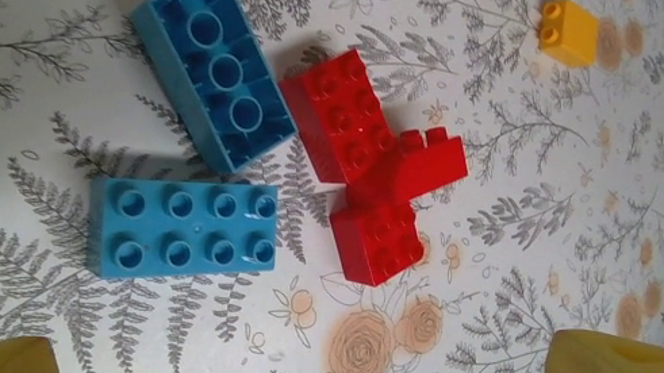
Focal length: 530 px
A bar sliding in from the left side of the image would reach which one last, the blue lego at (195, 31) or the red lego at (345, 133)?
Answer: the red lego
If a robot told to pick up whichever of the blue lego at (195, 31) or the red lego at (345, 133) is on the right grabbed the wrong one, which did it grab?
Answer: the blue lego
Scanning the photo from top to bottom, do you reach the blue lego at (195, 31) after the red lego at (345, 133)?
Answer: no
